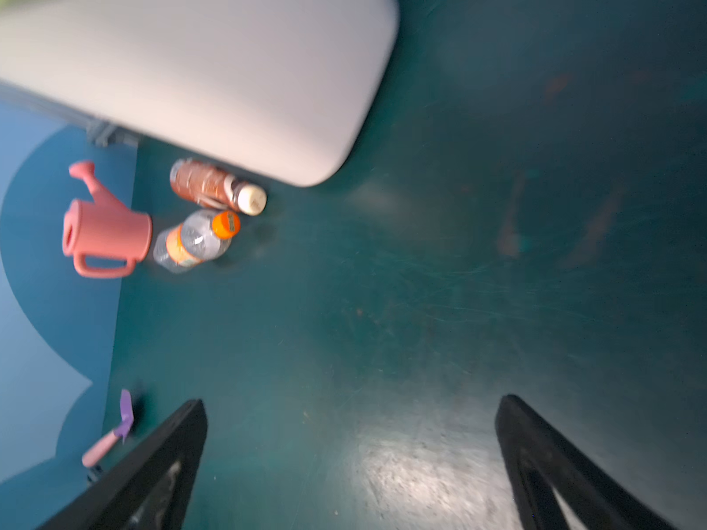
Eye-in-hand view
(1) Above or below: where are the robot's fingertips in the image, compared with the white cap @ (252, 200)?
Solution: The robot's fingertips appear below the white cap @ (252, 200) in the image.
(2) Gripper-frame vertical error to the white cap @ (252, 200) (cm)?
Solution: You'd move 3.1 centimeters down.
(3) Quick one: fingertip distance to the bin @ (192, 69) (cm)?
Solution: That's about 18.5 centimeters.
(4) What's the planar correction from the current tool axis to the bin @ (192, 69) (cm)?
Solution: The gripper should go 8.5 centimeters left and 9.5 centimeters up.
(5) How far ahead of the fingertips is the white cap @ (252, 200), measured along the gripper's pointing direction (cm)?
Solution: I'd say 28.7 centimeters.
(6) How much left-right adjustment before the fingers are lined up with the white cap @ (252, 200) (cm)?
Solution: Roughly 10.7 centimeters left.
